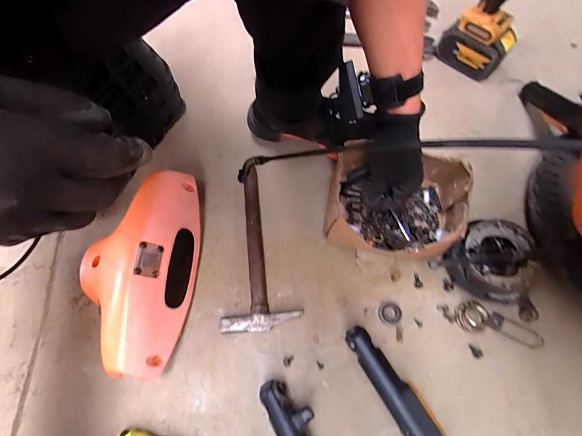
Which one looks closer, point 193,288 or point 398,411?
point 398,411

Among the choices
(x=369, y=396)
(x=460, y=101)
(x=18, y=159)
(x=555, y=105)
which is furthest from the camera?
(x=460, y=101)

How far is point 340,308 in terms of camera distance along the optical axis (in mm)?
489

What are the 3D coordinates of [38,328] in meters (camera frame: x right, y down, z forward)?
(-0.393, 0.172, 0.499)

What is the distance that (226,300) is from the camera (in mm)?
498

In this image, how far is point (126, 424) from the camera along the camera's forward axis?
436 mm

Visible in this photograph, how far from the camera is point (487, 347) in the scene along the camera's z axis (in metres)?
0.465

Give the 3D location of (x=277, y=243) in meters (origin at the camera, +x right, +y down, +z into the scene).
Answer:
(-0.023, 0.042, 0.525)

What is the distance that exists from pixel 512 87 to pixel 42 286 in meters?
0.938

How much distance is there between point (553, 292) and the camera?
1.582ft

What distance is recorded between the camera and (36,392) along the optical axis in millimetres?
460

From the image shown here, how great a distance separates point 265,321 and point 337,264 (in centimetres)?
14.2

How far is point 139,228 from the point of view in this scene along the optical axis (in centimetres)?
44.2

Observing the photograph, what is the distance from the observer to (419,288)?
50.0 centimetres

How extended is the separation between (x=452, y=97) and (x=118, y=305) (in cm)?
72.8

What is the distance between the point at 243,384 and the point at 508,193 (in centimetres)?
53.4

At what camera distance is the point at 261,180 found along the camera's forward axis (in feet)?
1.890

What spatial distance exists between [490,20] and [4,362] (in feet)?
3.206

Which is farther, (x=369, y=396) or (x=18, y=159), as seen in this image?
(x=369, y=396)

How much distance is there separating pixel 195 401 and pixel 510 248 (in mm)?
503

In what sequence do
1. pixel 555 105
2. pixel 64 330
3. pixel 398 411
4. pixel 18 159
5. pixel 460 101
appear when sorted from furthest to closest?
pixel 460 101, pixel 555 105, pixel 64 330, pixel 398 411, pixel 18 159

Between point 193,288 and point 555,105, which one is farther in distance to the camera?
point 555,105

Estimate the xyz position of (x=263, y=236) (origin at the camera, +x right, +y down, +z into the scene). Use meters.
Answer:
(-0.046, 0.031, 0.535)
